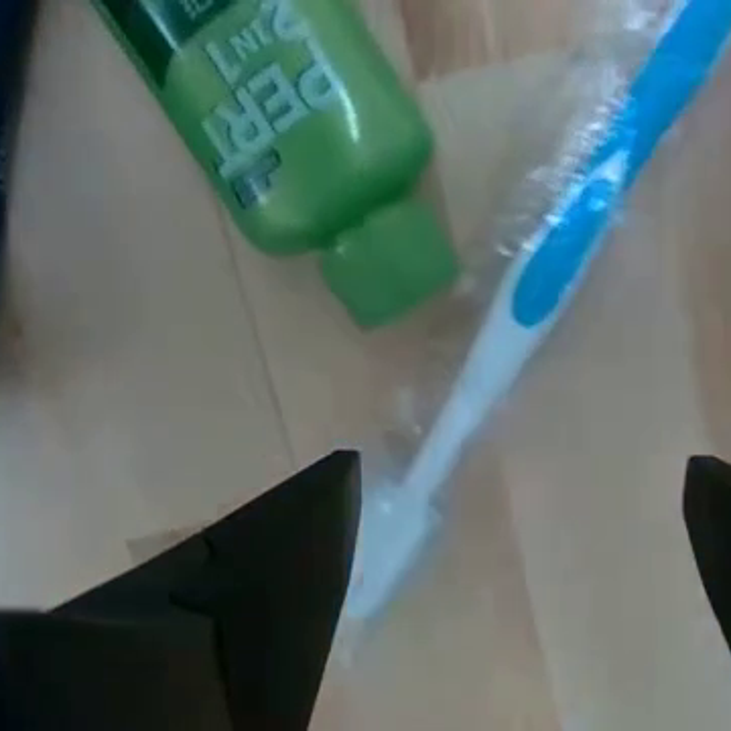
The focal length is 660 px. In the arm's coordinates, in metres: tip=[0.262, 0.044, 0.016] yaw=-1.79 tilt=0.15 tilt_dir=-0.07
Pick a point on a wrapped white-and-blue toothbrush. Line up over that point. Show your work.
Wrapped white-and-blue toothbrush: pixel (555, 260)
Spot straight below the gripper: (516, 426)
Gap right in the image ≈ 0.006 m
Gap up in the image ≈ 0.035 m
Image right, in the arm's axes = (cos(yaw), sin(yaw)) = (cos(-1.79), sin(-1.79)) = (-0.217, -0.976)
Image up, in the arm's axes = (-sin(yaw), cos(yaw)) = (0.976, -0.217)
Move = gap right · image right + gap up · image up = 0.006 · (-0.217, -0.976) + 0.035 · (0.976, -0.217) = (0.033, -0.013) m
New position = tip + move = (0.262, 0.044) + (0.033, -0.013) = (0.295, 0.031) m
Length of the move = √(0.033² + (-0.013)²) = 0.035 m
Lined up already (within 0.02 m)? 0.035 ≥ 0.02, so no
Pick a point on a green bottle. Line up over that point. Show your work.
Green bottle: pixel (277, 133)
Spot straight below the gripper: (516, 426)
Gap right in the image ≈ -0.040 m
Gap up in the image ≈ 0.056 m
Image right, in the arm's axes = (cos(yaw), sin(yaw)) = (cos(-1.79), sin(-1.79)) = (-0.217, -0.976)
Image up, in the arm's axes = (-sin(yaw), cos(yaw)) = (0.976, -0.217)
Move = gap right · image right + gap up · image up = -0.040 · (-0.217, -0.976) + 0.056 · (0.976, -0.217) = (0.063, 0.027) m
New position = tip + move = (0.262, 0.044) + (0.063, 0.027) = (0.325, 0.071) m
Length of the move = √(0.063² + 0.027²) = 0.069 m
Lined up already (within 0.02 m)? 0.069 ≥ 0.02, so no
